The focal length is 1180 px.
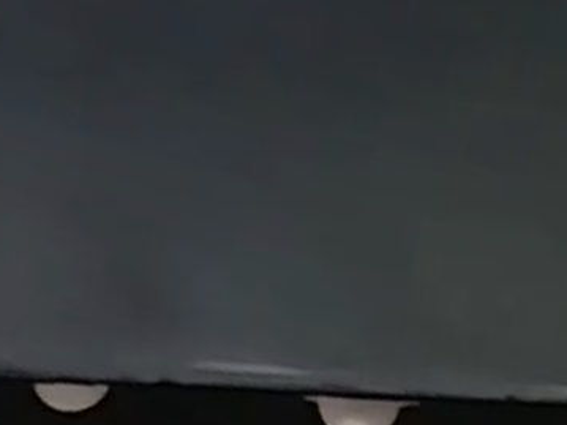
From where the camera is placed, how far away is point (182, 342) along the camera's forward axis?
238 millimetres

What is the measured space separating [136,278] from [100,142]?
35 mm

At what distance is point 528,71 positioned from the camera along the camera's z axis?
0.27 metres

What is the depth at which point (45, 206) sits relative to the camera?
0.831ft

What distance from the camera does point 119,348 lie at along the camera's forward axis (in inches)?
9.33

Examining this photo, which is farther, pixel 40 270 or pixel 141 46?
pixel 141 46

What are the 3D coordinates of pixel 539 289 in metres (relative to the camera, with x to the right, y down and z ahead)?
(0.053, 0.016, 0.246)

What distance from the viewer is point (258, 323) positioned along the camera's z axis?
24.0 cm

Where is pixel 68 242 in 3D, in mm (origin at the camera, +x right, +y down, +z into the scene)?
(-44, 6, 249)

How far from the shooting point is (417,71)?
27.0 cm

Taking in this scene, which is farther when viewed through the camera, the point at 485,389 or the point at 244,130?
the point at 244,130

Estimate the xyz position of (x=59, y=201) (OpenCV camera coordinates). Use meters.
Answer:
(-0.047, -0.003, 0.254)

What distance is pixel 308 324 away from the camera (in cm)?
24.1

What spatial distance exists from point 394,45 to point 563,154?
0.05m

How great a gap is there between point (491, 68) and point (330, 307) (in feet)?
0.23

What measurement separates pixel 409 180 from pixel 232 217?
0.04 metres

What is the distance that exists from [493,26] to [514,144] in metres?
0.03

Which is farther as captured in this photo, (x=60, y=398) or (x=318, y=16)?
(x=318, y=16)

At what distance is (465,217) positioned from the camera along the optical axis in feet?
0.83

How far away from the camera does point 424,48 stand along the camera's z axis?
273 mm

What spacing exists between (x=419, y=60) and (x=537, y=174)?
3.9 centimetres
